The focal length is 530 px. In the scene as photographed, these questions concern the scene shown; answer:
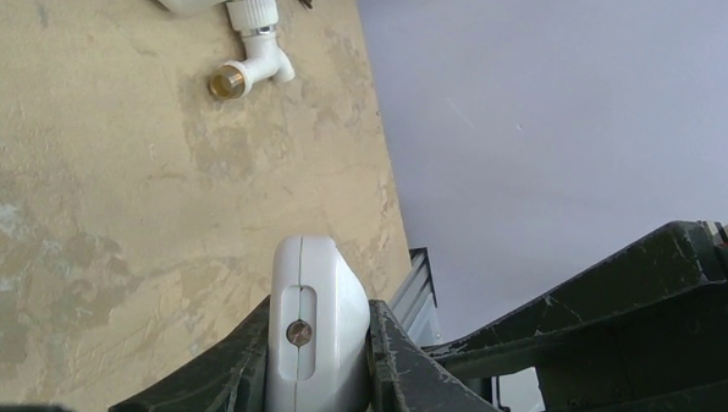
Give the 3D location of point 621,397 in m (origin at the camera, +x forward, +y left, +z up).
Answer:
(0.174, -0.086, -0.064)

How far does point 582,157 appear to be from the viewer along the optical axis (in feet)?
2.282

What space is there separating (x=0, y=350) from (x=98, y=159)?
11.0 cm

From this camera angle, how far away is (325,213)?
0.531 m

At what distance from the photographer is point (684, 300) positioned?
0.158 metres

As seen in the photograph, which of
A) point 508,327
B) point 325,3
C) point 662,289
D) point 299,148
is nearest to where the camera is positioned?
point 662,289

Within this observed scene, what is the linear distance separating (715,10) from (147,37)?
24.18 inches

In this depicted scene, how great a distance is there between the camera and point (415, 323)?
74.1 cm

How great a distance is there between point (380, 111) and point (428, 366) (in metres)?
0.695

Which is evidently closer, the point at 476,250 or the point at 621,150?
the point at 621,150

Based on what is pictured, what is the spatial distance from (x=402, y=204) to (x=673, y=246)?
0.647 meters

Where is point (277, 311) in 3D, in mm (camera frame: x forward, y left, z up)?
(108, 18, -22)

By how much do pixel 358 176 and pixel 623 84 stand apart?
350mm

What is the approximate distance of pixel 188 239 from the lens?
0.346 meters

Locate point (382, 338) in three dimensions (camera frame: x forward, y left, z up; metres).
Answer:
(0.109, -0.004, -0.028)

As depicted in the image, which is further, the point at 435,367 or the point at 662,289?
the point at 662,289

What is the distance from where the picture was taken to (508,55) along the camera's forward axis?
693 millimetres

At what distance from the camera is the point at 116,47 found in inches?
12.23

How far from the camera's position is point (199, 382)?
0.276ft

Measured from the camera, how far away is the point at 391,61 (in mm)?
746

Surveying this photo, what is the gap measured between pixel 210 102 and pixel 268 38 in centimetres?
7.6

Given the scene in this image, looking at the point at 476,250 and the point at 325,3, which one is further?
the point at 476,250

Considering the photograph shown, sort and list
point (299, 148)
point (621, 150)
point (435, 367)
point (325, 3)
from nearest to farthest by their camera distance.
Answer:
point (435, 367), point (299, 148), point (325, 3), point (621, 150)
